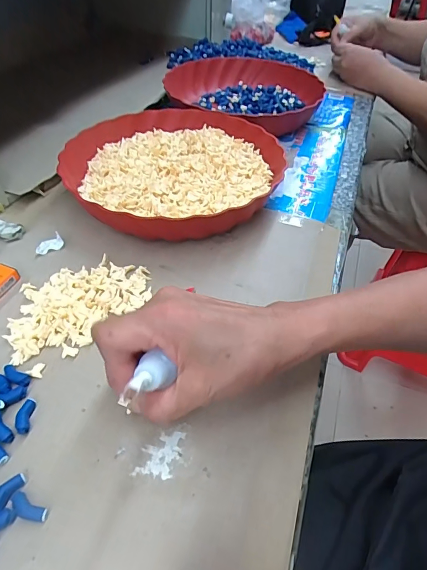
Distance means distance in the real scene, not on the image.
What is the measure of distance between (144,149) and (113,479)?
0.38m

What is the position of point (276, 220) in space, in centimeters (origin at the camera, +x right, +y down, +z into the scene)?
(7.0, -7.1, 43.1)

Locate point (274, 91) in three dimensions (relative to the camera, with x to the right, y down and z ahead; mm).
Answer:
(101, -323, 649)

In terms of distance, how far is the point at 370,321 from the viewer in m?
0.27

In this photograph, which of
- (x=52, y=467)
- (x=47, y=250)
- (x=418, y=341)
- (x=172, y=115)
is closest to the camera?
(x=52, y=467)

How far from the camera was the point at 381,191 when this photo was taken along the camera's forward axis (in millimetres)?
816

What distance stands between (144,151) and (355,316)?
0.34 m

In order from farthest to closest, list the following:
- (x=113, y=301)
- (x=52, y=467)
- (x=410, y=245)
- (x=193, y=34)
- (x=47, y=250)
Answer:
1. (x=410, y=245)
2. (x=193, y=34)
3. (x=47, y=250)
4. (x=113, y=301)
5. (x=52, y=467)

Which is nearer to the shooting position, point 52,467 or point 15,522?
point 15,522

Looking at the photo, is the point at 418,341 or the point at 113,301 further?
the point at 113,301

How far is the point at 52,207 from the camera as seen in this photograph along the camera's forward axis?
43.4 centimetres

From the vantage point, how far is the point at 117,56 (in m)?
0.75

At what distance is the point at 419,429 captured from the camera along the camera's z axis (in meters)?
1.06

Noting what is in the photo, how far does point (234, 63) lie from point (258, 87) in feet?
0.20

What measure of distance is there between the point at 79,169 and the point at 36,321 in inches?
8.52

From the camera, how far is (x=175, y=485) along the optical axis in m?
0.24

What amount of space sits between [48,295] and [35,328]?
0.119ft

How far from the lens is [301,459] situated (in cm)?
26.2

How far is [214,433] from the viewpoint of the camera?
263 mm

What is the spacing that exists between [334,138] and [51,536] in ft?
1.90

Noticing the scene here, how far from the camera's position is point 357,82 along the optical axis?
741 mm

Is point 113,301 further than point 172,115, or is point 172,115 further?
point 172,115

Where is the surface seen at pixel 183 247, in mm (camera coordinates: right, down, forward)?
(-30, -37, 389)
